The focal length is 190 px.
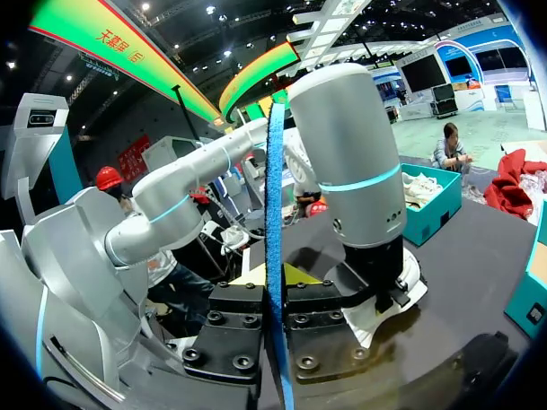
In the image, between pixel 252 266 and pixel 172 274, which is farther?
pixel 172 274

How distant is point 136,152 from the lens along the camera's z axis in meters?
5.928

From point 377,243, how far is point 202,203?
8.051 ft

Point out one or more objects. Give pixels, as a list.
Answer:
- insole (275, 195)

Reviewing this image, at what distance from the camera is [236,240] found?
210.2cm

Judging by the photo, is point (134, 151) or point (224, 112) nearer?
point (134, 151)

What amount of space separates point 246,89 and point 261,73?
95.1cm

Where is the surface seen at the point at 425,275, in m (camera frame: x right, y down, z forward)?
(0.430, 0.208, 0.386)

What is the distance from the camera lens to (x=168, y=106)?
616.4 cm

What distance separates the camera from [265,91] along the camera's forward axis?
754.7cm

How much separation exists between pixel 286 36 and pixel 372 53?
4.396 metres

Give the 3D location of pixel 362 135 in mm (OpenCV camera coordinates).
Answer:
(80, -61, 149)

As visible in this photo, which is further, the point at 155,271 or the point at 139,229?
the point at 155,271

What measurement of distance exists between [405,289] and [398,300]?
0.065 feet

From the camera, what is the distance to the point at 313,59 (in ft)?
21.990

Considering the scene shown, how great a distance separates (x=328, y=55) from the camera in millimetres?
6493

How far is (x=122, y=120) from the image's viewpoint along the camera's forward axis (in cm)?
536.4

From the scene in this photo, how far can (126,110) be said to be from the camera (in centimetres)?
533.2
